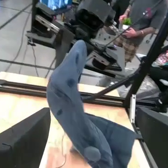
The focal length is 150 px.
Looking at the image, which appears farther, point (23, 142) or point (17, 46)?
point (17, 46)

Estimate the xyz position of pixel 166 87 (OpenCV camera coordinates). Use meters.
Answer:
(0.837, 0.036, 1.567)

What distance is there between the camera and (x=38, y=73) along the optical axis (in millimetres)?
2558

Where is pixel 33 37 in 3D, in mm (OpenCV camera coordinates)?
(-381, -348, 1120)

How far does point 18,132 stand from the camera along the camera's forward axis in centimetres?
6.8

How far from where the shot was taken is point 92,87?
976 millimetres

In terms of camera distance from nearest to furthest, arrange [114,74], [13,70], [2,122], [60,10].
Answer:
[2,122] → [114,74] → [60,10] → [13,70]

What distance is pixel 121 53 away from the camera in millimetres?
1455

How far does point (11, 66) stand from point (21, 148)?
2.785 m

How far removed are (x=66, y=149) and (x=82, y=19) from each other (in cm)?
48.8

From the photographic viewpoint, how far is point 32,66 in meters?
2.689

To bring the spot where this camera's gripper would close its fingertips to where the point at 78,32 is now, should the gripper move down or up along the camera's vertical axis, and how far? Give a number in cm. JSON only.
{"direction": "up", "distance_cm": 11.9}

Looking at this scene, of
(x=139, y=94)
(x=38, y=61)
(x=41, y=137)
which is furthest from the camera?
(x=38, y=61)

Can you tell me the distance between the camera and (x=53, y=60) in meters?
3.067

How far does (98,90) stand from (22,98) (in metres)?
0.455

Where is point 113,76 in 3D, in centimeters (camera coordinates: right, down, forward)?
(21.7, -5.7, 112.9)

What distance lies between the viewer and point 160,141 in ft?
0.265

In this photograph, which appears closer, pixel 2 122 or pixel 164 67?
pixel 2 122

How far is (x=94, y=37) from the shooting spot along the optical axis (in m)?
0.303

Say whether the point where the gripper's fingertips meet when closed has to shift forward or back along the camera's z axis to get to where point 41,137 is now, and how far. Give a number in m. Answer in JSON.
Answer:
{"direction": "back", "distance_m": 0.023}

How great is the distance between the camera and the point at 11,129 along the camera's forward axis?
0.071 m

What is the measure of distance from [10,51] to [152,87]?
2669 millimetres

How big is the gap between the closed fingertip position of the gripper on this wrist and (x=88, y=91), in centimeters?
81.6

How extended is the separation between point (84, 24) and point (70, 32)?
36 millimetres

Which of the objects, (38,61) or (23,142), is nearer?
(23,142)

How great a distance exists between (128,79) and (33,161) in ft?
2.526

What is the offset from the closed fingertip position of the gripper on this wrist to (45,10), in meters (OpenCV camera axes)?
(-0.077, -0.154, 0.163)
